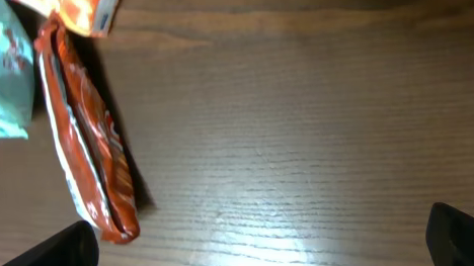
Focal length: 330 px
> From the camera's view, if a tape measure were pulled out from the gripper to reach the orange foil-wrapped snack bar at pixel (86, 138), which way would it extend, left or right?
left
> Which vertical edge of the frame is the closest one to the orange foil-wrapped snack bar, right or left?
left
